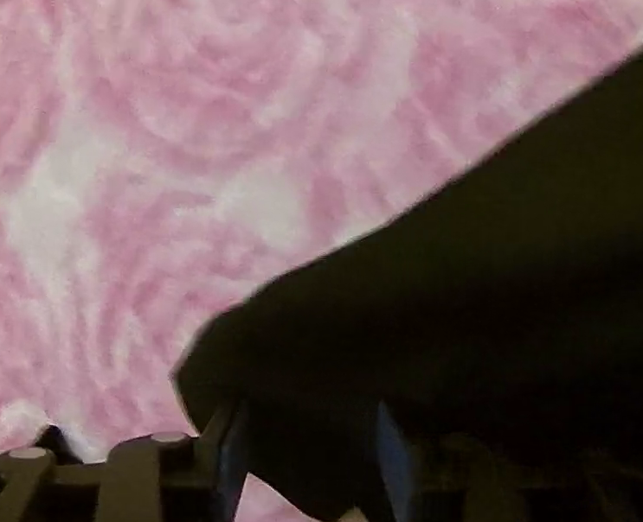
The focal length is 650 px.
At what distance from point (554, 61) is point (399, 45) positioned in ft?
0.143

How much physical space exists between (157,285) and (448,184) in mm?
104

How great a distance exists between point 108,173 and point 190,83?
4.6cm

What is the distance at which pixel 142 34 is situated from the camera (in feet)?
0.701

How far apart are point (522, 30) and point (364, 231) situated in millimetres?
71

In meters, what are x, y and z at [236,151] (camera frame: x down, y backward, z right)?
(-0.034, -0.198, -0.026)

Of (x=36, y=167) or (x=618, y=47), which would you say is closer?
(x=618, y=47)

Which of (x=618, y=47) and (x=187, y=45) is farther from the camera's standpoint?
(x=187, y=45)

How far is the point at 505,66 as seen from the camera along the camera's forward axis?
0.161m

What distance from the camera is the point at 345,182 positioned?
182 millimetres

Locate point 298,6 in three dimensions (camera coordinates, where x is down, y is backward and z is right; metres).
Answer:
(-0.078, -0.187, -0.007)

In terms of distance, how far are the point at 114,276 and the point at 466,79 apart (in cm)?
13.6

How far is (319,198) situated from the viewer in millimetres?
186

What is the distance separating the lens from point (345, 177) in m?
0.182

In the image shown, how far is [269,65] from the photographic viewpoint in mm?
192

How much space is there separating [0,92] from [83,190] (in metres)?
0.073

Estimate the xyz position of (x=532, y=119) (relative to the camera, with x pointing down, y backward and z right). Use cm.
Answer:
(-3.6, -15.7, 5.4)

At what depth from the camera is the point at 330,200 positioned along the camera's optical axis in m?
0.185

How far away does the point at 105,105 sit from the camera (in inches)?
8.73

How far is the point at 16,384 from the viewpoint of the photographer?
25.0 cm
